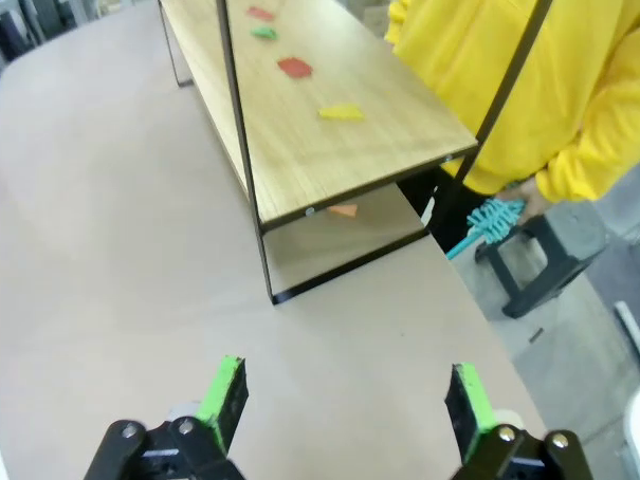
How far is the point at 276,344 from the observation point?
14.85 inches

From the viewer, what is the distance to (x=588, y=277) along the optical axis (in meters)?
1.092

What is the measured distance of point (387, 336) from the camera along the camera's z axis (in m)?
0.371

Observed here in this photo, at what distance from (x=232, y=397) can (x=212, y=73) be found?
31.7cm

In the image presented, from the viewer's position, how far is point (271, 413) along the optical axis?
0.344 metres

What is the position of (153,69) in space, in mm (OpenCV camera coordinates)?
(-307, -321, 628)

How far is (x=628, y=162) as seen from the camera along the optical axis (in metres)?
0.385

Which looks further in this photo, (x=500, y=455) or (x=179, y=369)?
(x=179, y=369)

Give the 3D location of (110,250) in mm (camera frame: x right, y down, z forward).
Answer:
(-270, 11, 450)

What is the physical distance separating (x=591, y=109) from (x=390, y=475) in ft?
1.624

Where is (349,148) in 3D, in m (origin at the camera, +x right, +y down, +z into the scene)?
(0.022, -0.067, 0.278)

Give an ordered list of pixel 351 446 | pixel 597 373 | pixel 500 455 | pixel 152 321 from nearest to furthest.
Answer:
pixel 500 455 < pixel 351 446 < pixel 152 321 < pixel 597 373

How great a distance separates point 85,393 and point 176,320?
14.6cm

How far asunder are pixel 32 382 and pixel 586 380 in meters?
1.331

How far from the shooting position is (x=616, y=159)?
393mm

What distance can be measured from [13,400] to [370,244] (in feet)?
1.658

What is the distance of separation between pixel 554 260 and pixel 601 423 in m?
0.552

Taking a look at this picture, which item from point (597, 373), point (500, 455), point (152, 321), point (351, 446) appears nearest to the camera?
point (500, 455)

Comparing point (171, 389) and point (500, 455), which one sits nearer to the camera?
point (500, 455)

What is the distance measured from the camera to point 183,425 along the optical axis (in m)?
0.094

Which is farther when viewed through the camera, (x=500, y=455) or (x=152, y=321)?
(x=152, y=321)

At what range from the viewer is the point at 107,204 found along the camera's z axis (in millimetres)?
486

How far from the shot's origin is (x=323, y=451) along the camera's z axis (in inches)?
12.69
